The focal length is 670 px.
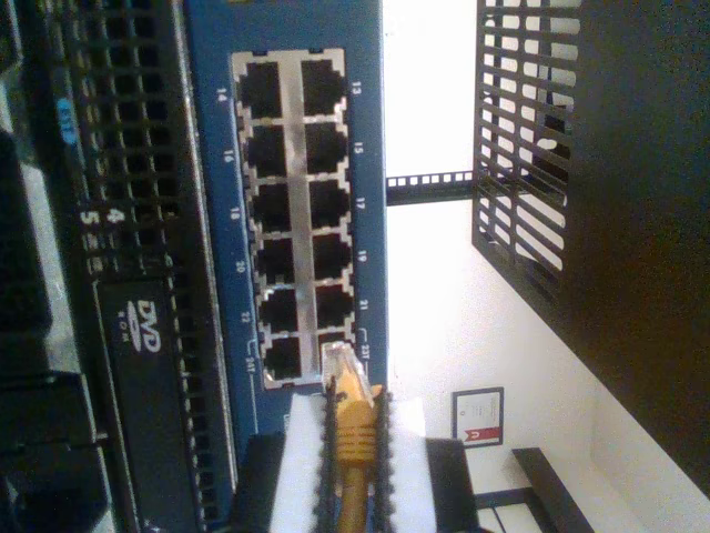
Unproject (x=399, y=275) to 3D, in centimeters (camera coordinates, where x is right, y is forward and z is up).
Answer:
(15.6, 286.0, -4.9)

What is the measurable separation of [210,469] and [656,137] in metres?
0.245

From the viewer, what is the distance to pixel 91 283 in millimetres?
155

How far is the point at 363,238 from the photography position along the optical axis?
172 millimetres

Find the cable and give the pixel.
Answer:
(353,428)

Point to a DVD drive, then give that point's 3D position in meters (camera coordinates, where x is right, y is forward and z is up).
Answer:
[145,323], at (-0.051, 0.160, -0.014)

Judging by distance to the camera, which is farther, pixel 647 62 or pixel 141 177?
pixel 647 62

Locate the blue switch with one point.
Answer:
(293, 211)

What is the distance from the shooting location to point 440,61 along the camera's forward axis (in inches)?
88.14

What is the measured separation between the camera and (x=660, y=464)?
2.939 meters

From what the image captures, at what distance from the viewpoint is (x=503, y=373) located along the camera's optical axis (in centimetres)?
313.3

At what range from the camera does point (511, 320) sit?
3.025m

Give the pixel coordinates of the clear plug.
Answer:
(340, 362)

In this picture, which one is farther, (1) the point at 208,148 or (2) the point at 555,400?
(2) the point at 555,400

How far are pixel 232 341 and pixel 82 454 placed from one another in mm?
45

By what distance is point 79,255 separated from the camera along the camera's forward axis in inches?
5.98

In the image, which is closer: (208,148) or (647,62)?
(208,148)

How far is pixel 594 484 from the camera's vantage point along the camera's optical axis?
3.266m

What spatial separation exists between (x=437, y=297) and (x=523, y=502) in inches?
45.27

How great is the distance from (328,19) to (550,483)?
11.053 ft

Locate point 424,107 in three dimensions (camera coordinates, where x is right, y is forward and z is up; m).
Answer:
(0.208, 2.306, 0.535)
